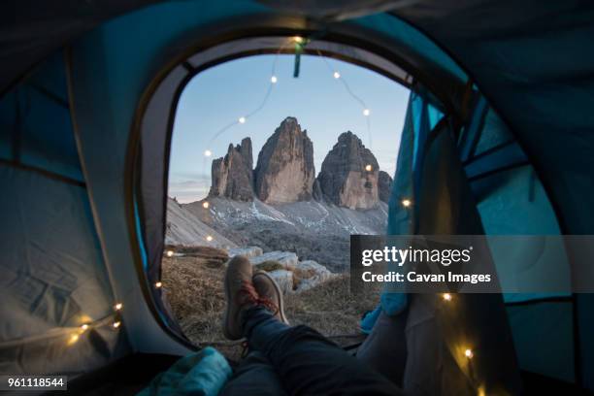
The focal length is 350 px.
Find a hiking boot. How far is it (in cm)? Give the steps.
Pixel: (238, 295)
Opposite edges: (233, 339), (242, 256)
Size in pixels = sqrt((242 - 233)^2 + (339 - 256)^2) = 83 px
Actual size: about 27.0 cm
Distance from the camera = focal length * actual size / size in pixels = 350 * 27.0 / 83 = 113.9 cm
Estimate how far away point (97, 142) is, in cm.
88.1
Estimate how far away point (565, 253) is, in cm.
85.4
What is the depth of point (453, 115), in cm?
88.5
